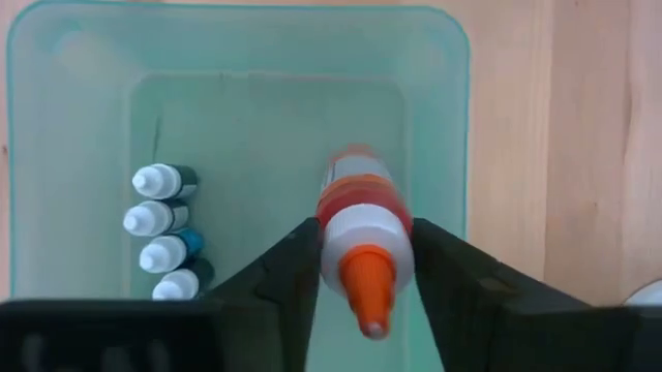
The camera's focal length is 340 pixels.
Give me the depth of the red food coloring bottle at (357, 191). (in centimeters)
11.0 cm
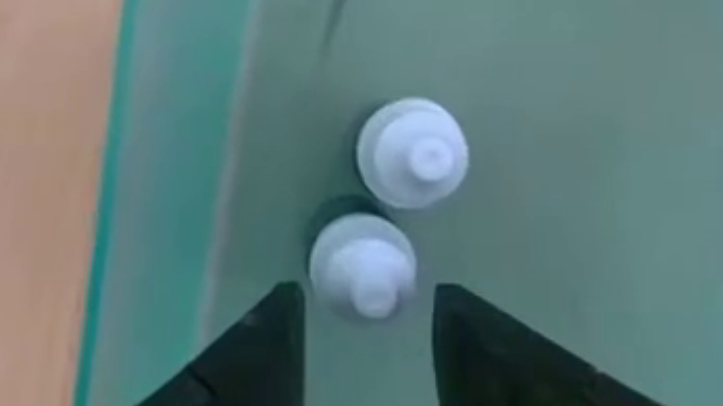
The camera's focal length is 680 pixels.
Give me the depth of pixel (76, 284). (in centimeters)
14.0 cm
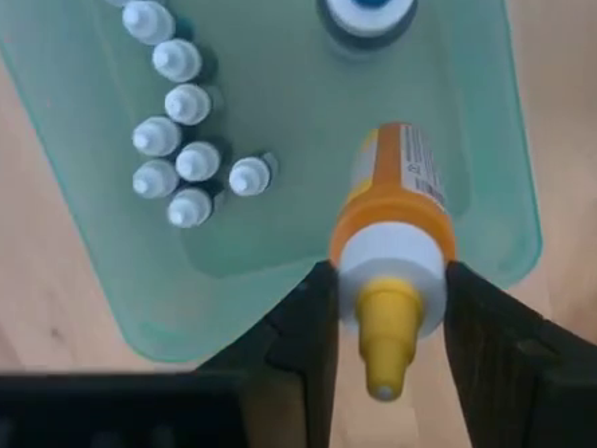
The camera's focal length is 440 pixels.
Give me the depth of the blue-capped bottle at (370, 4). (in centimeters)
12.5 cm
